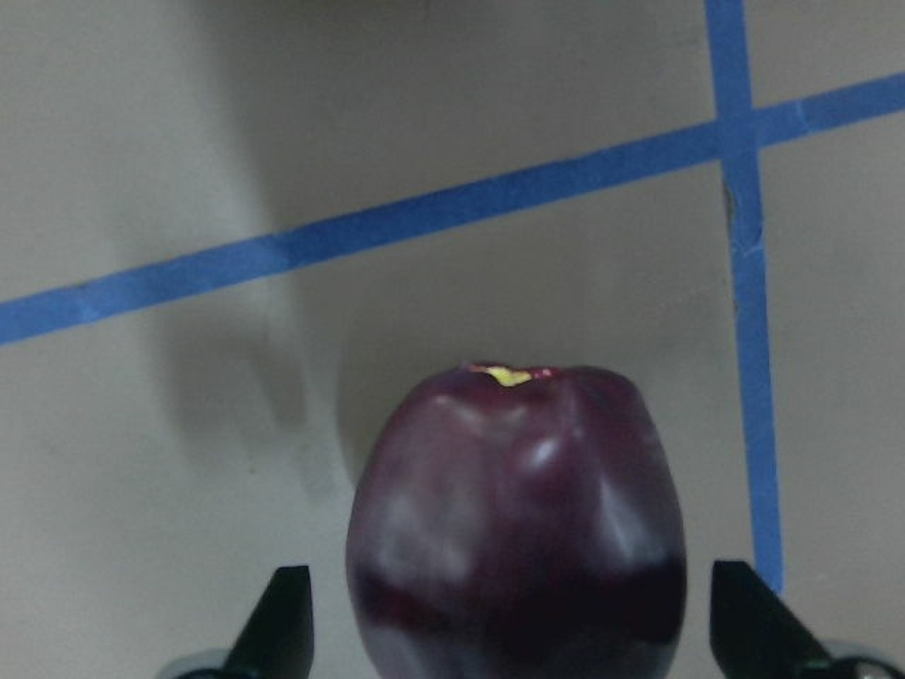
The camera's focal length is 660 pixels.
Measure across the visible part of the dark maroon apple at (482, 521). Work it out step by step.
Physical span ~ 8.4 cm
Edge pixels: (351, 521), (682, 521)
Apparent span = 682 - 351 = 331 px
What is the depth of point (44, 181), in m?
0.148
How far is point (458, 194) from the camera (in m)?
0.164
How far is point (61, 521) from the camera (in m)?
0.175
